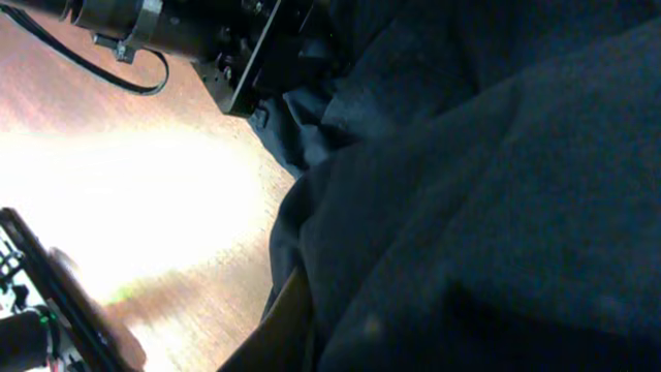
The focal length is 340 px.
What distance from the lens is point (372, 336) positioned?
0.054 metres

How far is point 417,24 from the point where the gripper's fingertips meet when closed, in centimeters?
19.8

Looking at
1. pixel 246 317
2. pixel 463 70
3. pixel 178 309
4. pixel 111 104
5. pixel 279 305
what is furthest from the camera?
pixel 111 104

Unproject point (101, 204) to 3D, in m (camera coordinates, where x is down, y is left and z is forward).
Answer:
(0.022, 0.260, 0.383)

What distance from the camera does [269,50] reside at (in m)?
0.148

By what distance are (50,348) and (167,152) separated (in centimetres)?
25.7

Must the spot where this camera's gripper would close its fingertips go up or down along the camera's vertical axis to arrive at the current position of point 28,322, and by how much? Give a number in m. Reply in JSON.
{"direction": "down", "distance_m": 0.114}

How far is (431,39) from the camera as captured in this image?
0.716 feet

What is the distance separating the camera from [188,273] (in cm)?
32.8

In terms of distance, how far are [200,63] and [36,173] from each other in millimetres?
423

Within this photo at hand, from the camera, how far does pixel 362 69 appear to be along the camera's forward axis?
22.9 centimetres

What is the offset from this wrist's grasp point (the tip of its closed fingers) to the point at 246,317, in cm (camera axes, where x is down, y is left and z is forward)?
(8.4, 7.2, 20.4)

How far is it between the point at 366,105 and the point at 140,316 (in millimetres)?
324

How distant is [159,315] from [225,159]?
0.594ft

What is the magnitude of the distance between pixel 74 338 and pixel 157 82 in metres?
0.296

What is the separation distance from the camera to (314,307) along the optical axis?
0.214 ft

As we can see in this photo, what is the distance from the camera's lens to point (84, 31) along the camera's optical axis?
0.399 meters

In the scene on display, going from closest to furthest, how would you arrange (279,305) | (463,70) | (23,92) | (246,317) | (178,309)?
(279,305) < (463,70) < (246,317) < (178,309) < (23,92)

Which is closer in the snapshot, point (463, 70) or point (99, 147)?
point (463, 70)

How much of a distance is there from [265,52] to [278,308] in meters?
0.119

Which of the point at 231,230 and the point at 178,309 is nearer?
the point at 231,230

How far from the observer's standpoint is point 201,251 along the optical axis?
12.63 inches

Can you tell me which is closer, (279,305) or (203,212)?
(279,305)

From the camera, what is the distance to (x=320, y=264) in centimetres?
8.6

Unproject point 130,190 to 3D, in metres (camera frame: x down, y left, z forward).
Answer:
(0.006, 0.215, 0.363)

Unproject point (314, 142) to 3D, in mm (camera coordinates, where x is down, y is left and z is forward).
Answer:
(-31, 9, 242)

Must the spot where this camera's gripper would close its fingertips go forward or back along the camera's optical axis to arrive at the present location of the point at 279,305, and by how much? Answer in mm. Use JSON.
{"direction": "back", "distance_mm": 31}
